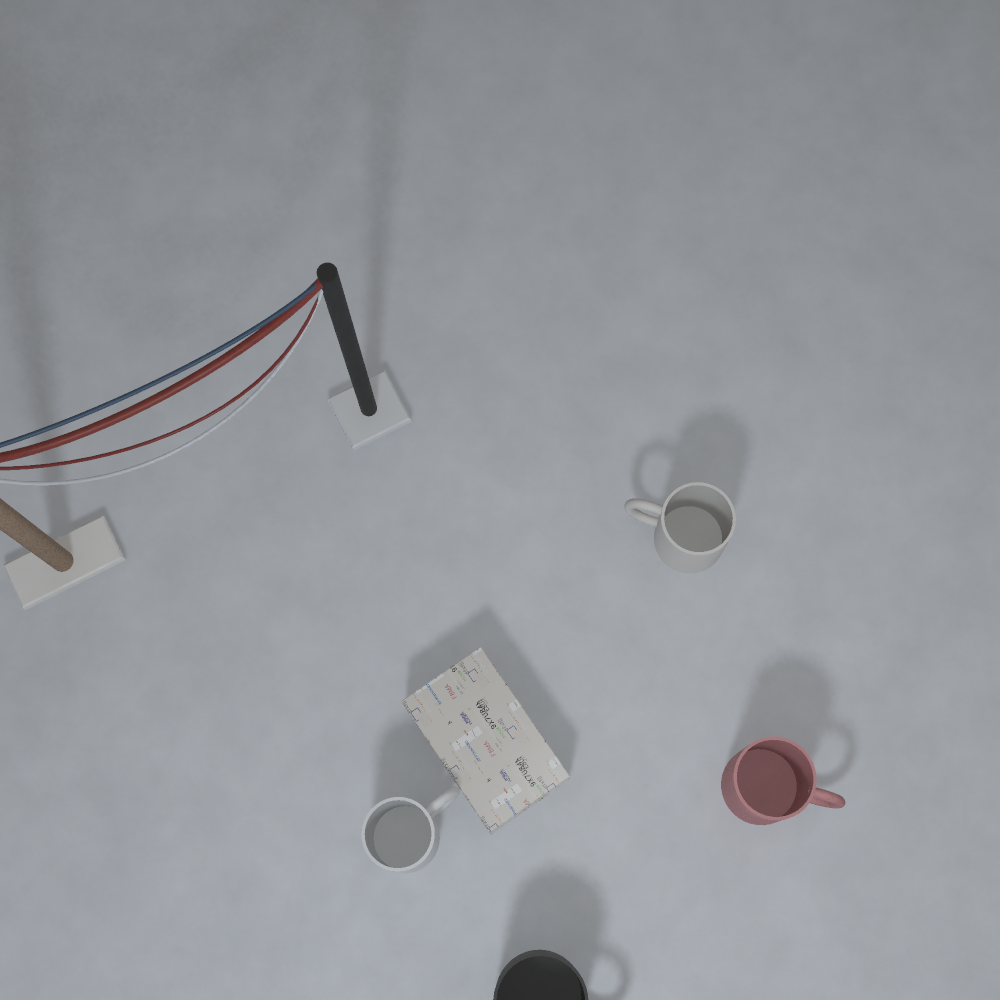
The camera is separated from the spot at <61, 567> by 1.8 m.
The box seen at <486, 740> is at a depth of 1.7 m.
The distance between the camera and the mug seen at <773, 782> comes out to 1.7 m.
The depth of the spot at <363, 440> is 1.8 m.
In this image, the depth of the spot at <175, 558> is roughly 1.8 m.
